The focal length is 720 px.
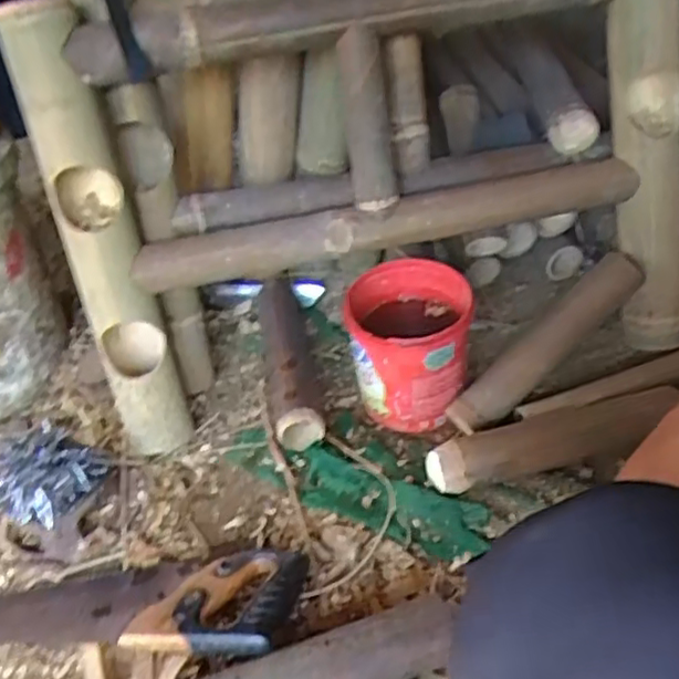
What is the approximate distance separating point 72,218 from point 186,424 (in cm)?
26.6

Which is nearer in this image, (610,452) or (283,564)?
(283,564)

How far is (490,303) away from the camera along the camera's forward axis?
3.282 ft

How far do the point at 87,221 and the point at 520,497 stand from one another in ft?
1.749

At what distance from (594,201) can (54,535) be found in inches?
28.09

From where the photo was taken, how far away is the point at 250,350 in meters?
0.974

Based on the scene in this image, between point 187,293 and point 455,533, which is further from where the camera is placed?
point 187,293

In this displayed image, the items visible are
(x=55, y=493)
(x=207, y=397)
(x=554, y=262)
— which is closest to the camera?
(x=55, y=493)

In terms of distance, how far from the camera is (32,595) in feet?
2.406

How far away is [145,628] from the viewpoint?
662 millimetres

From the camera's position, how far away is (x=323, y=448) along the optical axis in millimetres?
811

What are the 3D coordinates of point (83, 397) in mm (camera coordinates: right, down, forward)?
(-325, 74, 920)

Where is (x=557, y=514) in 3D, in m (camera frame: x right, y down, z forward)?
(0.069, 0.055, 0.229)

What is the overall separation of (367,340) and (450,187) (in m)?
0.214

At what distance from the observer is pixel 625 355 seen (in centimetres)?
89.2

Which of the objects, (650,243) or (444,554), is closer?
(444,554)

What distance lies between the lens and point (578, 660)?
0.192 meters

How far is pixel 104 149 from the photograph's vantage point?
74.6 cm

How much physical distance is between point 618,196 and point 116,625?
0.713 metres

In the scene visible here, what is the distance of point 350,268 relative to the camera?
40.58 inches

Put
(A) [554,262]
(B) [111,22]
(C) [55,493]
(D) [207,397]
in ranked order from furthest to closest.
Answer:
(A) [554,262], (D) [207,397], (C) [55,493], (B) [111,22]

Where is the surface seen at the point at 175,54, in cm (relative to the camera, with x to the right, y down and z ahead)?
(-15.6, -27.1, 68.9)

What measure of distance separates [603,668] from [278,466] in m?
0.653
